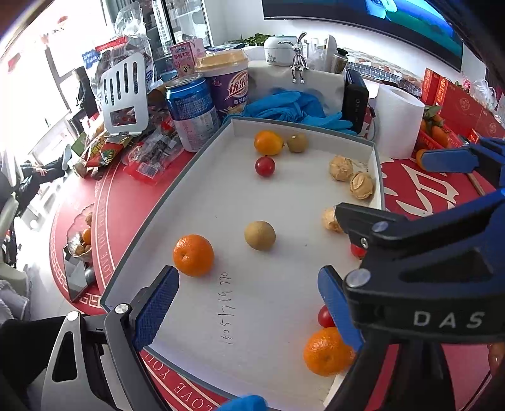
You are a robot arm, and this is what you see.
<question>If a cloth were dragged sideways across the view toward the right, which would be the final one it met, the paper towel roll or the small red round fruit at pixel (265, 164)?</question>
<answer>The paper towel roll</answer>
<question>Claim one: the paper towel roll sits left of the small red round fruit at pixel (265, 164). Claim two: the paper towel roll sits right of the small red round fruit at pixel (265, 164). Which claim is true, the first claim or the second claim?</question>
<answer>The second claim</answer>
